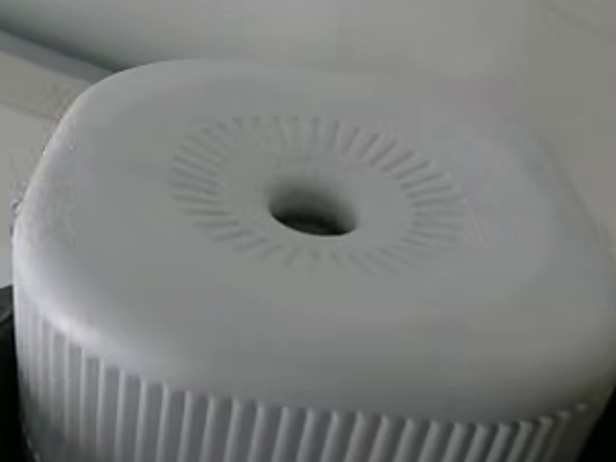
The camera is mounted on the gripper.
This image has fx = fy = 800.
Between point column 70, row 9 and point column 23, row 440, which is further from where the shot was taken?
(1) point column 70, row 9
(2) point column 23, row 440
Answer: 1
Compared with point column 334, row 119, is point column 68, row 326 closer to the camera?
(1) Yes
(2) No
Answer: 1
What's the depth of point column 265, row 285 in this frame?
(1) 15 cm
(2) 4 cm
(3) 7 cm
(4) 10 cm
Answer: 3
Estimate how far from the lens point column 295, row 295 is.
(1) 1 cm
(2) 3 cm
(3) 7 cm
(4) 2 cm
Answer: 3
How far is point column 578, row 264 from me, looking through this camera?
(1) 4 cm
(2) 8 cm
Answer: 2
